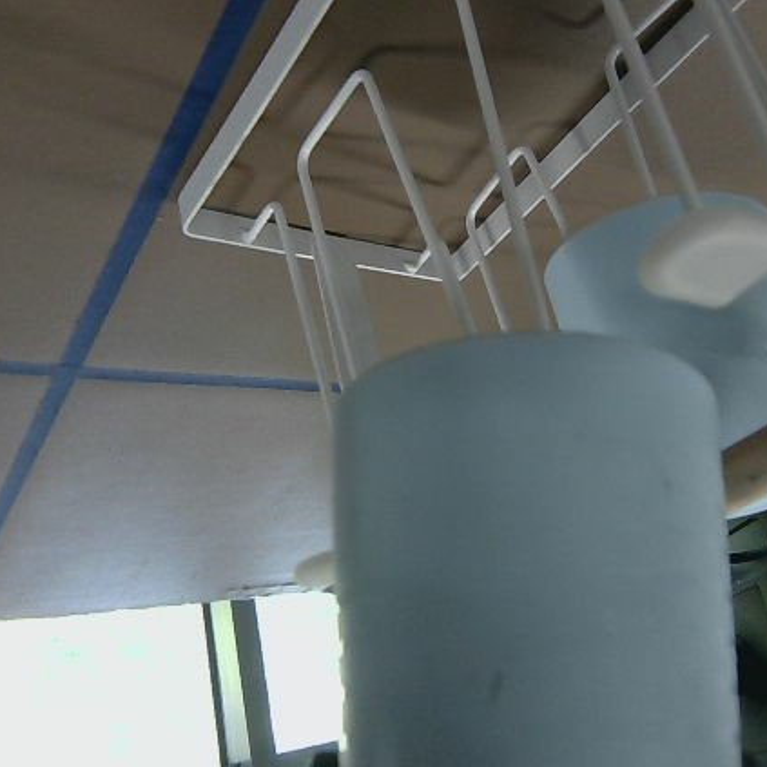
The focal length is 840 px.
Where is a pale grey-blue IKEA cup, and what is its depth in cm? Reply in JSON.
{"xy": [535, 593], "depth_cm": 10.9}
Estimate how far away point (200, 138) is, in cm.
28.7
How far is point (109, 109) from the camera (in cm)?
26.8
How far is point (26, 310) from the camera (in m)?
0.344
